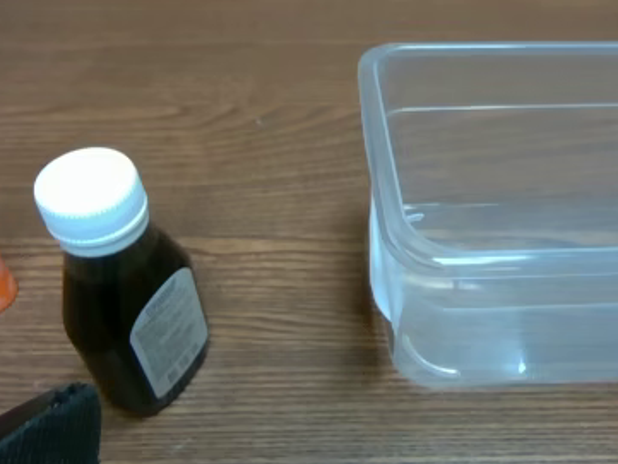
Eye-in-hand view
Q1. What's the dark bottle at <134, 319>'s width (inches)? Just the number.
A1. 1.7

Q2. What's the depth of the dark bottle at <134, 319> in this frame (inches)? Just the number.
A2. 7.4

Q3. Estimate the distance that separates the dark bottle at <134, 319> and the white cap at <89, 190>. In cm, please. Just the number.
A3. 5.0

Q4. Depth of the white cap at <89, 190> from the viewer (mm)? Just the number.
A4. 162

